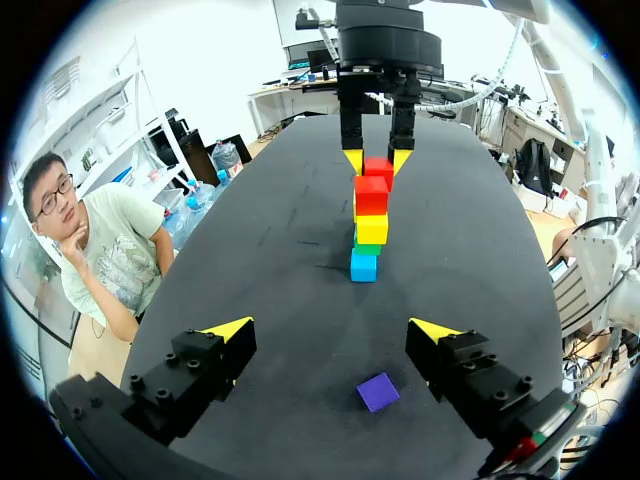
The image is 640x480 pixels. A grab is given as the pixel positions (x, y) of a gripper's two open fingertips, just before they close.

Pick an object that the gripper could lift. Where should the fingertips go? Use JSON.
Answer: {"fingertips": [[353, 404], [399, 379]]}

